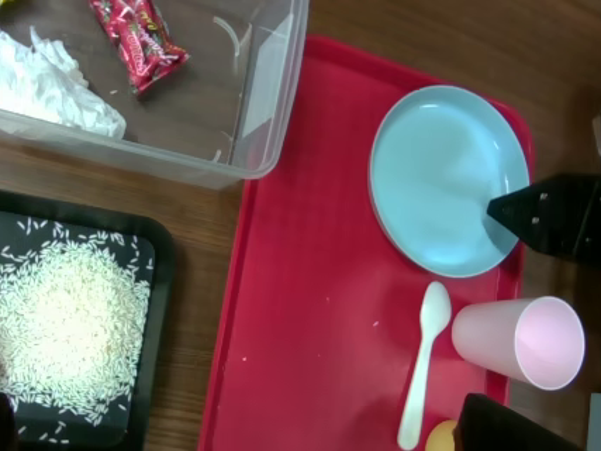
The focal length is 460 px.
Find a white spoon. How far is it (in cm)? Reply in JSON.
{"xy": [438, 305], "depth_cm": 43.6}
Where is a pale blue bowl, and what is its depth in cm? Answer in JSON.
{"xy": [446, 155], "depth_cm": 45.5}
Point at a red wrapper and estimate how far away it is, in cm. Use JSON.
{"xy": [134, 26], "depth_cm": 35.0}
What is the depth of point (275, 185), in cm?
40.4
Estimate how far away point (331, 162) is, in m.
0.421
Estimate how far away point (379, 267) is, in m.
0.427
